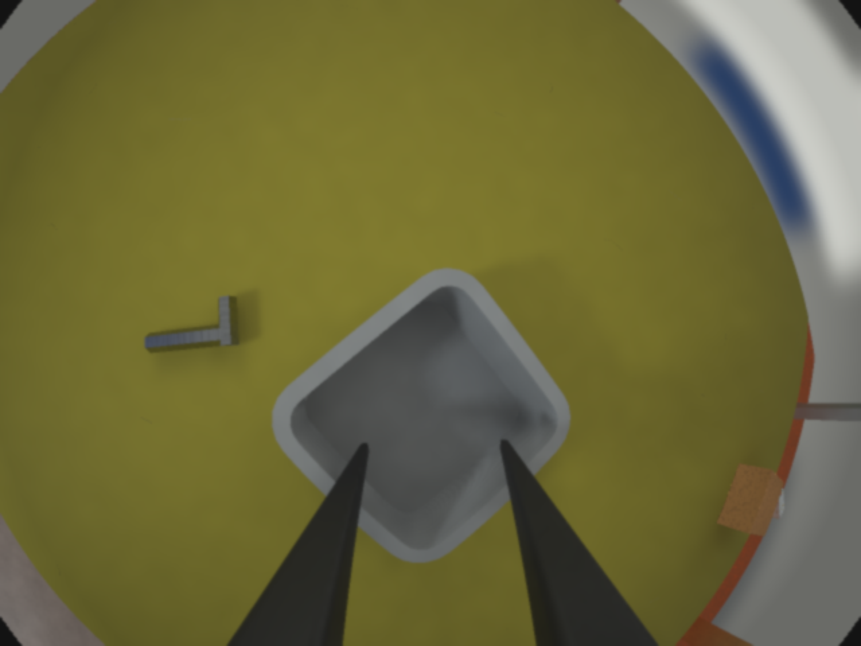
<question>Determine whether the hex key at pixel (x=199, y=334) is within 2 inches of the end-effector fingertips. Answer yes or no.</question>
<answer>no</answer>
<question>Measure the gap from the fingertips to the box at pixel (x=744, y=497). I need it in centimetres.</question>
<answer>36.5 centimetres</answer>
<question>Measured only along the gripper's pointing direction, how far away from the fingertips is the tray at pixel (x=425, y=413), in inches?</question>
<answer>1.2 inches</answer>
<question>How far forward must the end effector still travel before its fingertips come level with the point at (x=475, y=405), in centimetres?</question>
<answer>3.6 centimetres</answer>
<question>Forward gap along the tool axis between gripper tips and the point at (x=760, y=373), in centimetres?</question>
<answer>10.6 centimetres</answer>
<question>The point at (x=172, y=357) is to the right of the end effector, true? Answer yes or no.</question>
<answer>no</answer>
